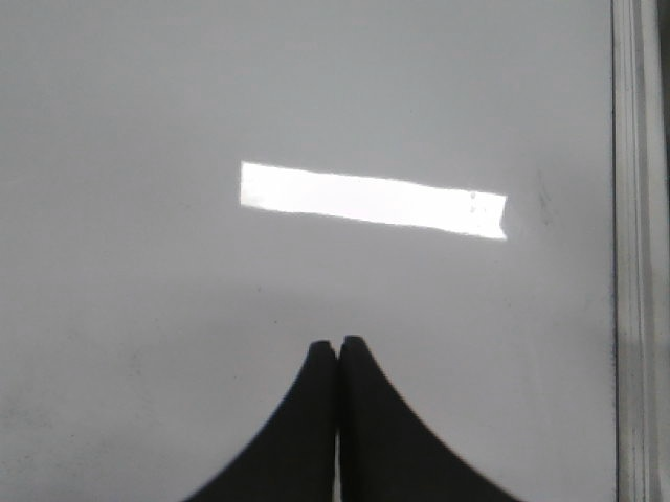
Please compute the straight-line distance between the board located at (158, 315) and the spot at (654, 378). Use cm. 18.1
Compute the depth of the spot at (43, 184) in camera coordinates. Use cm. 19.0
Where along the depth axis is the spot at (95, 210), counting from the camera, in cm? 18.8
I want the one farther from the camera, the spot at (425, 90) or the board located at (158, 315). spot at (425, 90)
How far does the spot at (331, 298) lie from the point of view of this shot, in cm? 18.8
